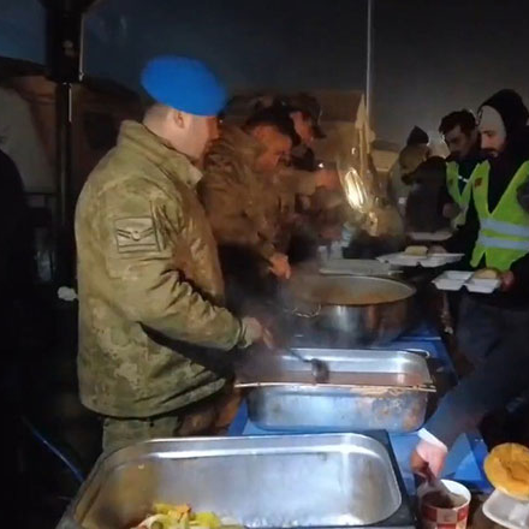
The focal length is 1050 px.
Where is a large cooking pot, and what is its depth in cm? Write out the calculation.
Location: (350, 309)
Opposite edges: (286, 302), (411, 311)
Apparent size = √((411 − 286)² + (311 − 302)²) = 125 px
Real size ≈ 41.8 cm
Depth = focal length × real size / apparent size = 1050 × 41.8 / 125 = 351.1 cm
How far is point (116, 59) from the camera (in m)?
4.12
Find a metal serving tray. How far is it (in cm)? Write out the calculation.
Location: (342, 393)
Opposite edges: (238, 386), (433, 391)
Apparent size = √((433 − 238)² + (391 − 386)²) = 195 px
Real size ≈ 53.3 cm
Depth = focal length × real size / apparent size = 1050 × 53.3 / 195 = 287.0 cm
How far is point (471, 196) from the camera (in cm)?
504.4
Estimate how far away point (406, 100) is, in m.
4.92
